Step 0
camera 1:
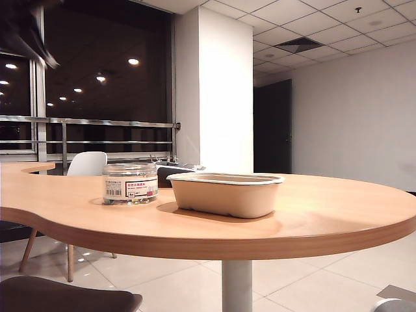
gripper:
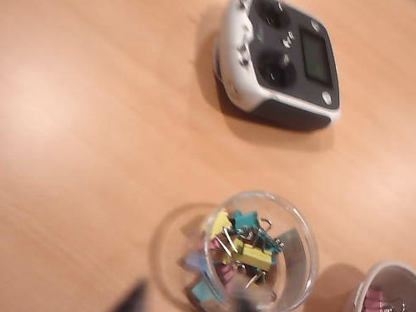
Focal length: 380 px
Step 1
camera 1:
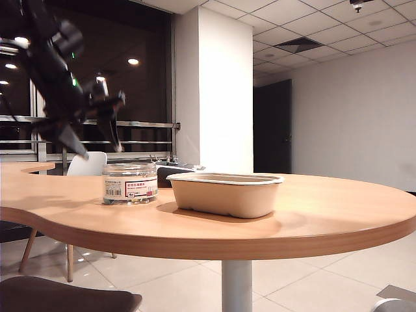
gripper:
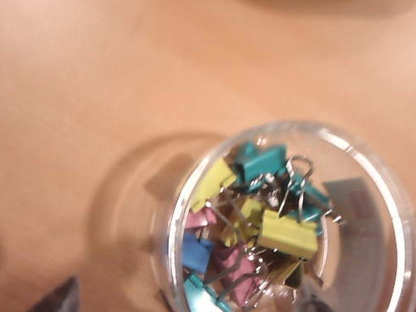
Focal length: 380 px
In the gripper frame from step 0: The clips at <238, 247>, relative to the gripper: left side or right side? My answer: right.
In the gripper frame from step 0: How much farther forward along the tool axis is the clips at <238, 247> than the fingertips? Around 187 millimeters to go.
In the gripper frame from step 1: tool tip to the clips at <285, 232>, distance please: Close to 83 millimeters.
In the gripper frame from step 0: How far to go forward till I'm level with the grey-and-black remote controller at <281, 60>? Roughly 361 millimeters.
